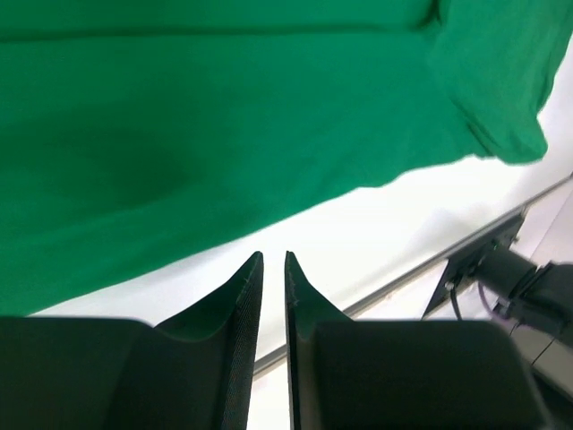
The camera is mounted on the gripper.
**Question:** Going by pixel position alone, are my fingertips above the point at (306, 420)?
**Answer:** yes

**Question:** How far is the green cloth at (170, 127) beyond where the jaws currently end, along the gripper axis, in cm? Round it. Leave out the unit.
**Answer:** 4

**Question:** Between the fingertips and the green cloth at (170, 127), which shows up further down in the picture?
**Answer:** the fingertips

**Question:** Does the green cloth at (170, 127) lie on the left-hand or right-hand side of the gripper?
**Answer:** left

